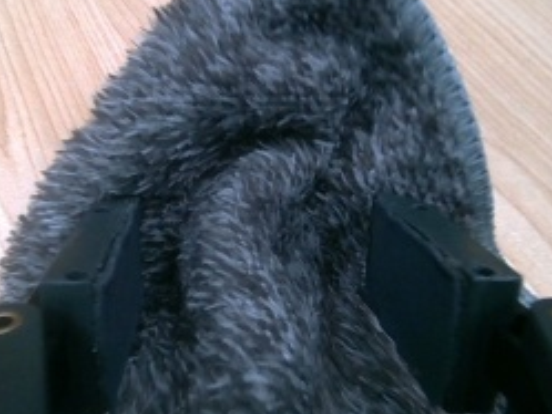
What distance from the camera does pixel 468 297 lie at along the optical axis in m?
0.07

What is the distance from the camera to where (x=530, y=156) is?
0.16 meters

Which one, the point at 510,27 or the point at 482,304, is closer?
the point at 482,304

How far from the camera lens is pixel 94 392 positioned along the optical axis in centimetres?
6.4

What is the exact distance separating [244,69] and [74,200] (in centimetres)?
4.1

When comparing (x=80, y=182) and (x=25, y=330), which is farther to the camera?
(x=80, y=182)

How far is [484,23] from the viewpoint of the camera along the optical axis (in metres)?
0.19

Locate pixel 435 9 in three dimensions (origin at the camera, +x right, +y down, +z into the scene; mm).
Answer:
(59, -74, 186)

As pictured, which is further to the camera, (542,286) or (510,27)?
(510,27)

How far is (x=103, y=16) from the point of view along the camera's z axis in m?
0.17

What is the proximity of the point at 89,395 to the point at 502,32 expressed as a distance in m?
0.18

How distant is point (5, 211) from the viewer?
132 mm

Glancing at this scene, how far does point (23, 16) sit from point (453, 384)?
0.17 metres

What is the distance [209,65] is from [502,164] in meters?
0.11

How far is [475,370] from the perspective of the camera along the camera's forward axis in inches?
2.93

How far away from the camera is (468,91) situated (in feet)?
0.56

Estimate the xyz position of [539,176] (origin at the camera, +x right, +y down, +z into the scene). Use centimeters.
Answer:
(8.1, -1.0, 16.1)
